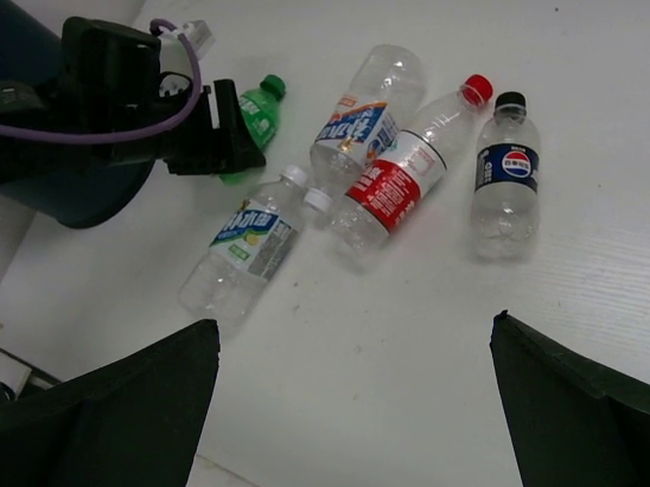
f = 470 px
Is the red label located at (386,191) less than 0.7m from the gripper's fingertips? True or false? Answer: True.
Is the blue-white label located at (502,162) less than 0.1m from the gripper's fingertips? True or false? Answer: False.
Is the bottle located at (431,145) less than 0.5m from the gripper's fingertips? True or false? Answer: True.
